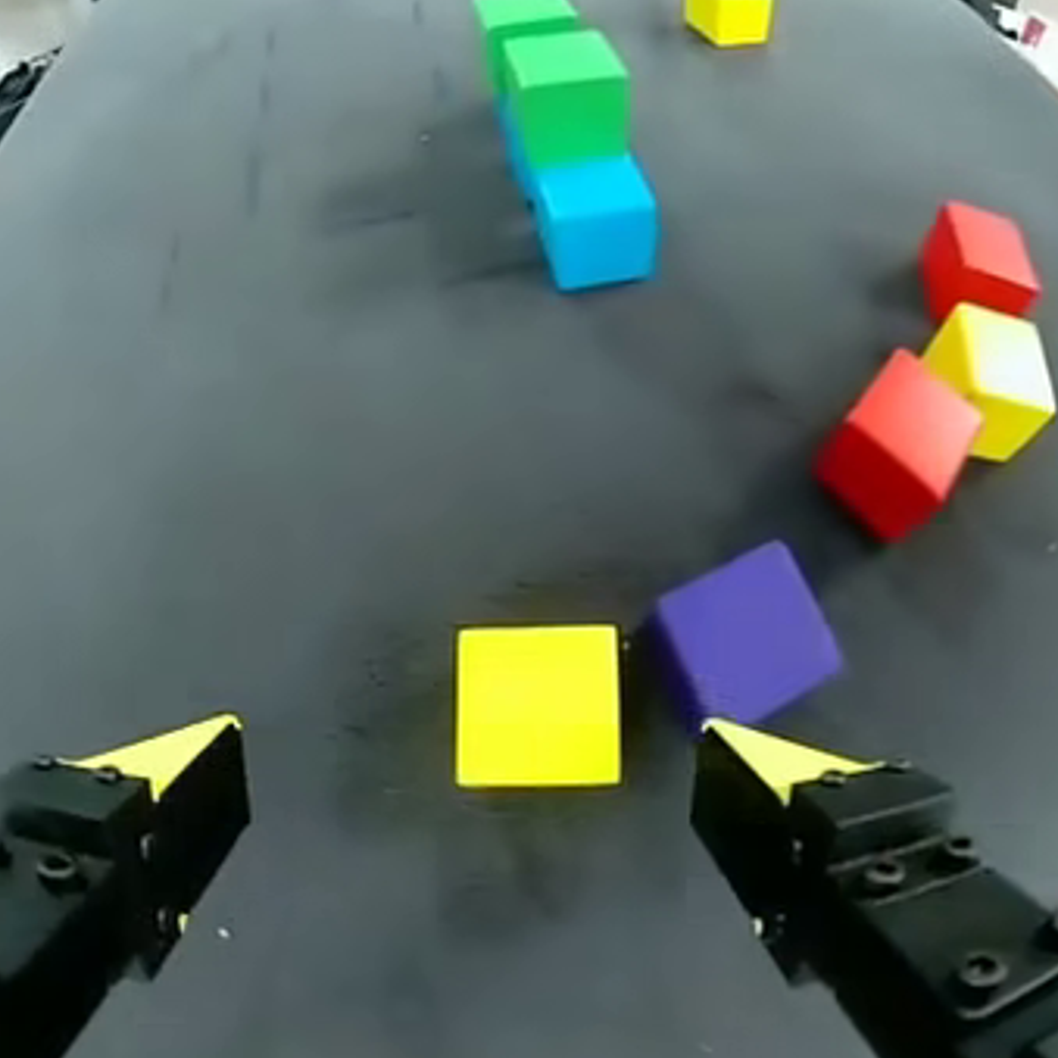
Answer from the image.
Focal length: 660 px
### how wide is the yellow cube seen at (538, 703), more than 1 centimeter? True or false?
true

### So how far away from us is the purple cube seen at (747, 631) in this picture (cm)?
11.5 centimeters

